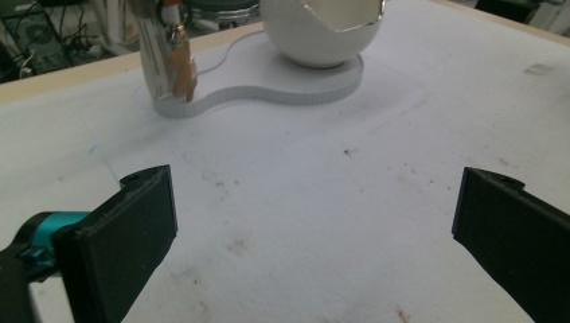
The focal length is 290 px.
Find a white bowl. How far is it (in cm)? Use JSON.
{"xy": [321, 30], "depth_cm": 28.0}
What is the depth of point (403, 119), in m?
0.303
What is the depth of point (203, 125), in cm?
27.5
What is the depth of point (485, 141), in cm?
28.5
